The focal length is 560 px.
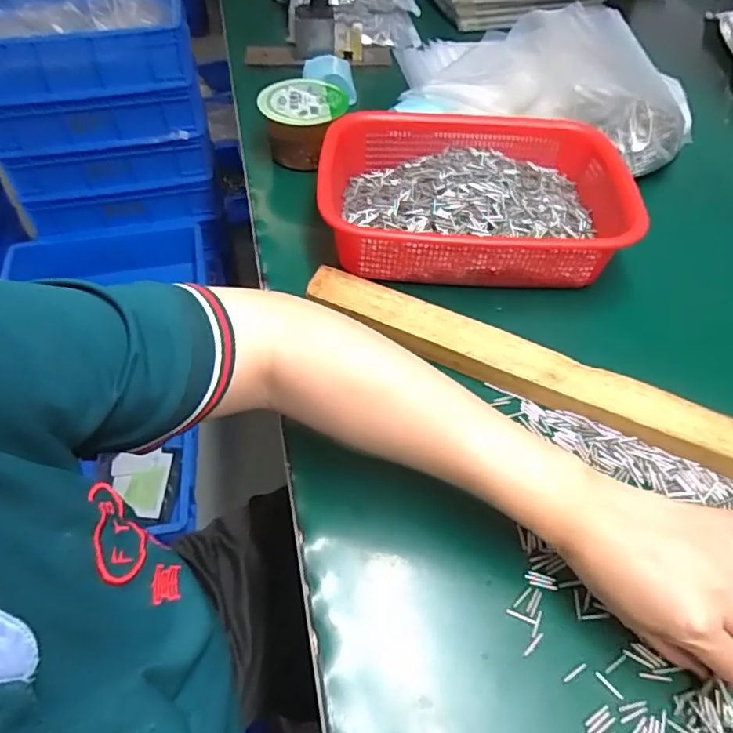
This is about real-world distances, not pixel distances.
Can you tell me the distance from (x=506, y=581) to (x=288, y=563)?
1.142 ft

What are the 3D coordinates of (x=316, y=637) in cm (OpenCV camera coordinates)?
(-3.0, 16.0, 34.1)

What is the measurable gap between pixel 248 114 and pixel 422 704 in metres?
0.640

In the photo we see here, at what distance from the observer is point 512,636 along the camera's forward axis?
0.345 metres

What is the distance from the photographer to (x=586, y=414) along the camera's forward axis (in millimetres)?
430

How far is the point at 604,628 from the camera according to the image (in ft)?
1.148

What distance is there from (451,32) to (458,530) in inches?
32.36

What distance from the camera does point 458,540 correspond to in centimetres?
38.0

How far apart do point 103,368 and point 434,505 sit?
23.8 centimetres

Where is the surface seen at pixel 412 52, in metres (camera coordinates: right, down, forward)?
(0.071, -0.485, 0.842)

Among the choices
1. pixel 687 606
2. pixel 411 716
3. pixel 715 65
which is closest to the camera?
pixel 687 606

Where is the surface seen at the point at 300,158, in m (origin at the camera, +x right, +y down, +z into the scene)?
(-0.074, -0.235, 0.620)

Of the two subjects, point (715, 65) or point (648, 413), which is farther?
point (715, 65)

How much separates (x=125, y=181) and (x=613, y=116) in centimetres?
94.9

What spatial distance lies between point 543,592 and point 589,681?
0.165ft

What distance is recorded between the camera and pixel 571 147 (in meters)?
0.588

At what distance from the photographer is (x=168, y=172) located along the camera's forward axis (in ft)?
3.774

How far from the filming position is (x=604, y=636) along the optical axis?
34.7 centimetres

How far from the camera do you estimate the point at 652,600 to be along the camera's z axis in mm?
294

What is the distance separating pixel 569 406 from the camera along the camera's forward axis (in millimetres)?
434

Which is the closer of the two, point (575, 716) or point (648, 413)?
point (575, 716)

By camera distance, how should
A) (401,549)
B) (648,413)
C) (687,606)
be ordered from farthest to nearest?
(648,413) > (401,549) > (687,606)

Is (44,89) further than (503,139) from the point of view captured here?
Yes
